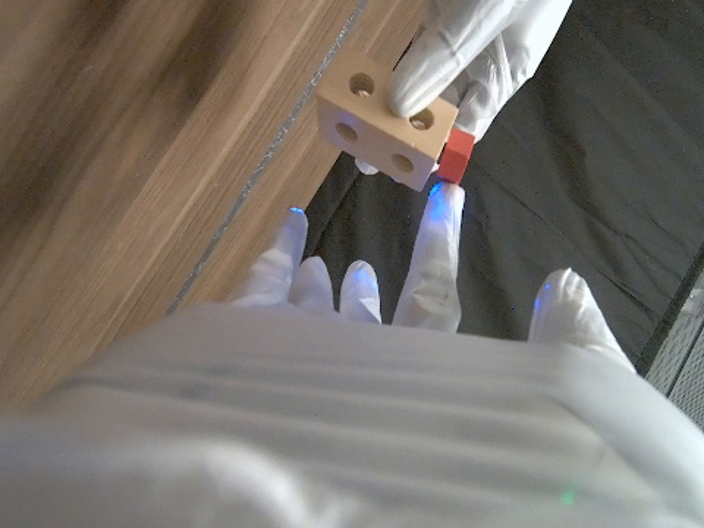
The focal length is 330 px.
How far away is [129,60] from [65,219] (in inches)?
4.09

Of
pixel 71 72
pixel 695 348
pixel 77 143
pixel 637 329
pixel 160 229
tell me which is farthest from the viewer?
pixel 695 348

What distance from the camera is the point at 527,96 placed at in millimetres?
689

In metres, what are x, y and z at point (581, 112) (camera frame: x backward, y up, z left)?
(-0.685, 0.318, -0.521)

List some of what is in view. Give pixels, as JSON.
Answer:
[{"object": "block", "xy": [382, 131]}]

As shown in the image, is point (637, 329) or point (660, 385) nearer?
point (637, 329)

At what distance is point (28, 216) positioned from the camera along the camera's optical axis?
0.724 ft

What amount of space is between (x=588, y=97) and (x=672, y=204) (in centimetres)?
30.4

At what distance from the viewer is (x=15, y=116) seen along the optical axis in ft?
0.61

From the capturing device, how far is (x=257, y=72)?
32.8cm

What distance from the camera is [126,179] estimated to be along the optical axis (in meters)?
0.27

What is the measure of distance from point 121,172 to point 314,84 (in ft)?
0.86

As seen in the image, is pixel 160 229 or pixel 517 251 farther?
pixel 517 251

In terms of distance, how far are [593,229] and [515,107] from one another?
30.6 cm

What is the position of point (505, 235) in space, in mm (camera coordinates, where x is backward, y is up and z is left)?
(-671, 57, -335)

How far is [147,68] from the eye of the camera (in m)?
0.23

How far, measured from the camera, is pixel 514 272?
666 mm

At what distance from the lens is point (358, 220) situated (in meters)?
0.68
